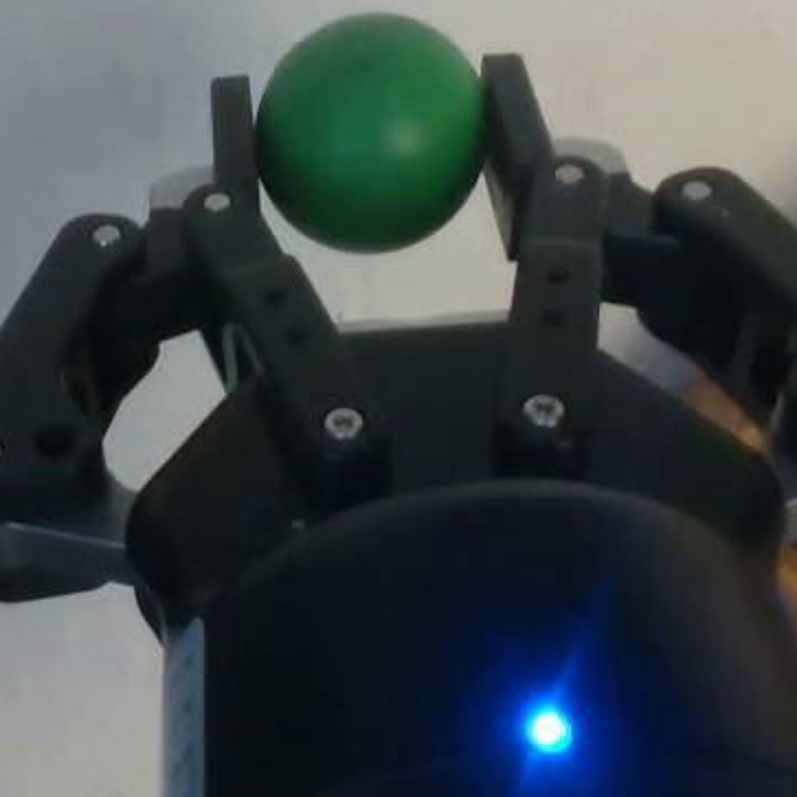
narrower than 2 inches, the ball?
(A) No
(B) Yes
(B)
